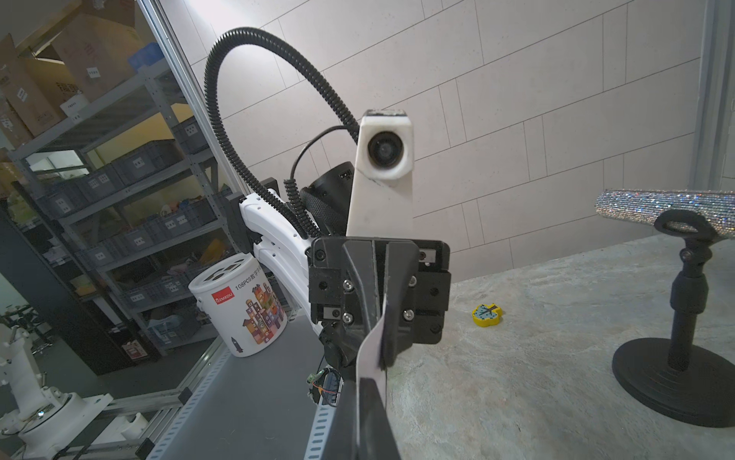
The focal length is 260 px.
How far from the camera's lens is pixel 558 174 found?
0.60 meters

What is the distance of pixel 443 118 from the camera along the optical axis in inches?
23.57

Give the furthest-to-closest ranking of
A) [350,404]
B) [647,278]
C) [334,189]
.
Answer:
1. [647,278]
2. [334,189]
3. [350,404]

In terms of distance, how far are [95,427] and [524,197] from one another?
127.2 centimetres

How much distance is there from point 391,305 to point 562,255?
74.3cm

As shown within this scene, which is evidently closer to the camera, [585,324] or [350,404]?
[350,404]

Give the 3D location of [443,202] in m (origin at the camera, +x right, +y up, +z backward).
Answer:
(0.226, 0.102, -0.671)

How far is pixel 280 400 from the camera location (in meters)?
0.54

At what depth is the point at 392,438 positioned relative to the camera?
0.207ft

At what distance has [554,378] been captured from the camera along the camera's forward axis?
1.273 ft

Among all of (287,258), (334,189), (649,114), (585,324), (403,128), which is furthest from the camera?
(649,114)

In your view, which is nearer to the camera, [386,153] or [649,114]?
[386,153]

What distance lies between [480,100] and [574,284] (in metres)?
0.41

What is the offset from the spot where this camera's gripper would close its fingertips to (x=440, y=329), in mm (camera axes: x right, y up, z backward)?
(62, -8, -97)

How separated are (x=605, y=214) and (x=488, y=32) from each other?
412 mm

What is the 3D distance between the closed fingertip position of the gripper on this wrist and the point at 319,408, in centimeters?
46.8

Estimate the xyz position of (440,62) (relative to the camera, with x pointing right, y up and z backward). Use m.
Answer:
(0.183, 0.370, -0.561)

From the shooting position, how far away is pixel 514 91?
55.6 cm

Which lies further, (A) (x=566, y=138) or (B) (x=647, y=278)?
(A) (x=566, y=138)

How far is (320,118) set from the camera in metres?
0.64

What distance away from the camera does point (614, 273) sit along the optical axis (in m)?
0.51

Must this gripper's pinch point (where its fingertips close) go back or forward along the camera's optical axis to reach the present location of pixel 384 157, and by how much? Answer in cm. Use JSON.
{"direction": "forward", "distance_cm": 7.7}

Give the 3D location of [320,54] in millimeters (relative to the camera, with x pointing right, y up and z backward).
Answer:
(-83, 409, -594)

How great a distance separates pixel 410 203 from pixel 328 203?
0.11 m

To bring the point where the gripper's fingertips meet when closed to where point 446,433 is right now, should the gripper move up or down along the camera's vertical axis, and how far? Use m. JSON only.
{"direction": "down", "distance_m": 0.209}

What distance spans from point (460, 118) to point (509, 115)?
10.3cm

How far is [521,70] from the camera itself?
0.54 metres
